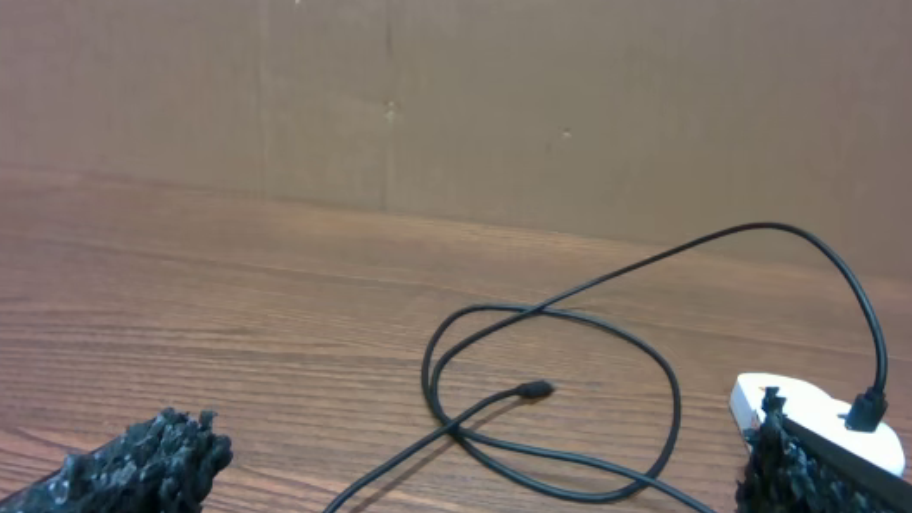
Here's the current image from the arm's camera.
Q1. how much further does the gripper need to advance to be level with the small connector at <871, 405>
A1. Approximately 6.0 inches.

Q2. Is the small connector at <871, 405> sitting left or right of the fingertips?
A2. Right.

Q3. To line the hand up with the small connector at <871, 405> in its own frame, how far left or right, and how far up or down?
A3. 7.7 inches to the right, then 4.9 inches down.

